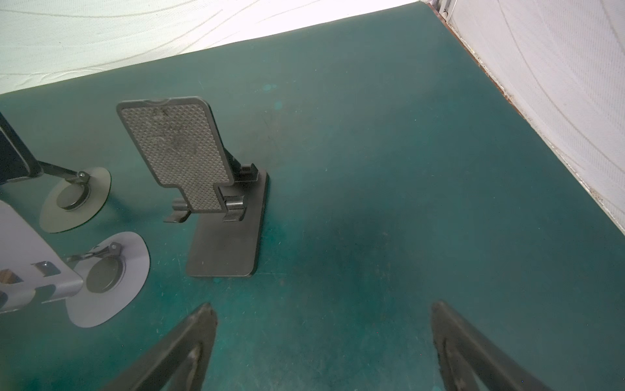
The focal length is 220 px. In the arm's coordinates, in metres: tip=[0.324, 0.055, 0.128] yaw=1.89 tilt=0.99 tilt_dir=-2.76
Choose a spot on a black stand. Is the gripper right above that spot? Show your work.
Black stand: pixel (202, 175)
Where the gripper would land: (332, 319)
Gap right in the image ≈ -0.100 m
Gap up in the image ≈ 0.098 m
Image right, in the arm's axes = (cos(yaw), sin(yaw)) = (cos(1.89), sin(1.89)) = (-0.314, 0.949)
Image up, in the arm's axes = (-sin(yaw), cos(yaw)) = (-0.949, -0.314)
Move = gap right × image right + gap up × image up = -0.100 × (-0.314, 0.949) + 0.098 × (-0.949, -0.314) = (-0.062, -0.126) m
New position = tip + move = (0.324, 0.055) + (-0.062, -0.126) = (0.262, -0.071) m
Length of the move = √((-0.062)² + (-0.126)²) = 0.140 m
Lined up (within 0.02 m)? 0.140 ≥ 0.02, so no
